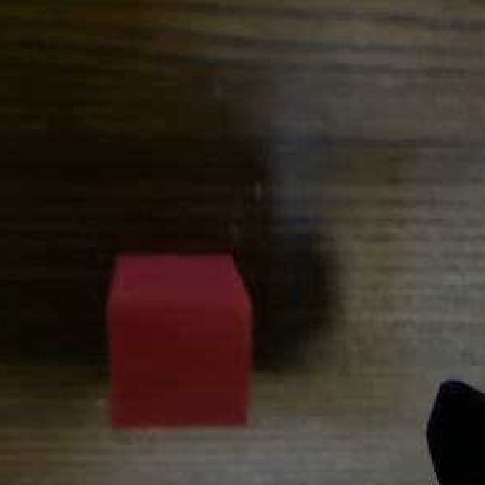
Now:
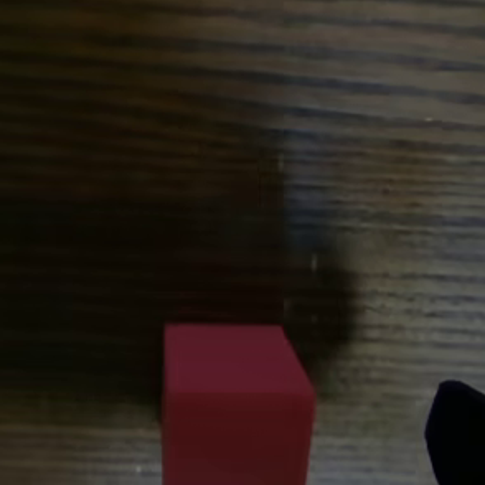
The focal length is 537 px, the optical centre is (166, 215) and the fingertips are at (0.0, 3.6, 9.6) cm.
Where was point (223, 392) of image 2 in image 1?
[162, 304]
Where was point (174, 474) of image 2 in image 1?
[121, 386]
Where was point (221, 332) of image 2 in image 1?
[172, 261]
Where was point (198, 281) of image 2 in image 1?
[147, 213]
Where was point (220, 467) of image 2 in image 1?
[165, 379]
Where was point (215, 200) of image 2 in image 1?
[157, 132]
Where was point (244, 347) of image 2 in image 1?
[191, 271]
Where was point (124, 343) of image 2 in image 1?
[80, 277]
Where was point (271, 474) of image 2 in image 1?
[214, 386]
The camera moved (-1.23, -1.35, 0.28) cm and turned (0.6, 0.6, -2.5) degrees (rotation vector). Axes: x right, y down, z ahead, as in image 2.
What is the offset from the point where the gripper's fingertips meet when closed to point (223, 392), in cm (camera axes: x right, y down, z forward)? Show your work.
Match in image 1: (162, 304)
Lens distortion: small
Corrected for the turn = (162, 304) rotated by (-0.6, -0.6, 2.5) degrees = (152, 309)
Parallax in y = 309 - 392 = -83 px
Pixels from centre = 309 - 215 = 94 px
Depth = (focal length * move down - pixels from centre * move ahead) / parallax = (537 * (-1.35) - 94 * 0.28) / (-83) = (-724.95 - 26.32) / (-83) = -751.27 / (-83) = 9.1 cm
Right of the camera = (x - centre x) * depth / focal length = (223 - 166) * 9.1 / 537 = 1.0 cm
Down from the camera = (y - centre y) * depth / focal length = (392 - 215) * 9.1 / 537 = 3.0 cm
Offset = (right, down, depth) - fingertips = (1.0, 3.0, 9.1) - (0.0, 3.6, 9.6) = (1.0, -0.6, -0.5) cm
Is that point where the fingertips would close? yes
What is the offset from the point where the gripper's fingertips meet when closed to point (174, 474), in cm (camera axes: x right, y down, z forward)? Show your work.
Match in image 1: (121, 386)
Lens distortion: small
Corrected for the turn = (121, 386) rotated by (-0.6, -0.6, 2.5) degrees = (108, 390)
Parallax in y = 390 - 474 = -84 px
Pixels from centre = 390 - 215 = 175 px
Depth = (focal length * move down - pixels from centre * move ahead) / parallax = (537 * (-1.35) - 175 * 0.28) / (-84) = (-724.95 - 49) / (-84) = -773.95 / (-84) = 9.2 cm
Right of the camera = (x - centre x) * depth / focal length = (174 - 166) * 9.2 / 537 = 0.1 cm
Down from the camera = (y - centre y) * depth / focal length = (474 - 215) * 9.2 / 537 = 4.4 cm
Offset = (right, down, depth) - fingertips = (0.1, 4.4, 9.2) - (0.0, 3.6, 9.6) = (0.1, 0.8, -0.4) cm
Is that point where the fingertips would close? yes
